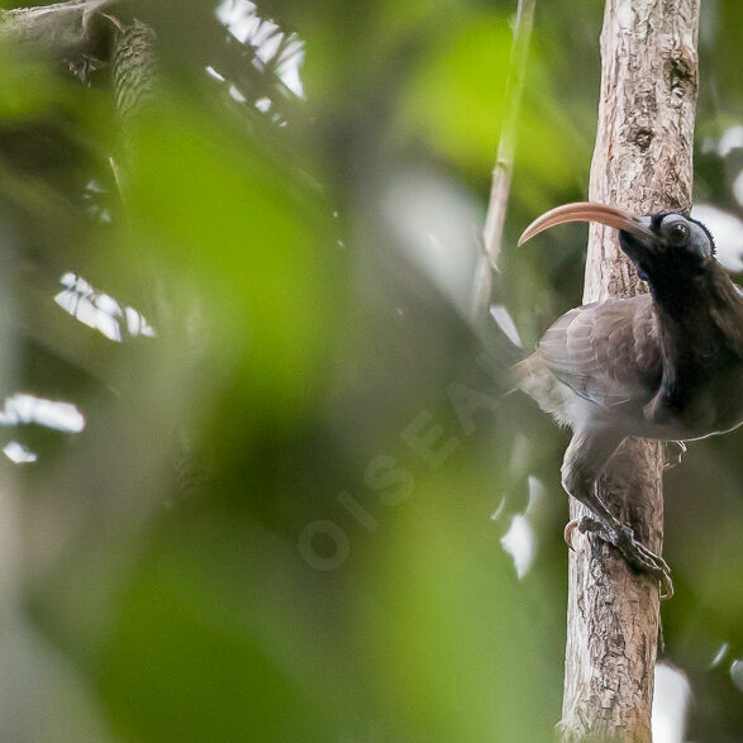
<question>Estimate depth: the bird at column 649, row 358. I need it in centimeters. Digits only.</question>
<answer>83.0</answer>
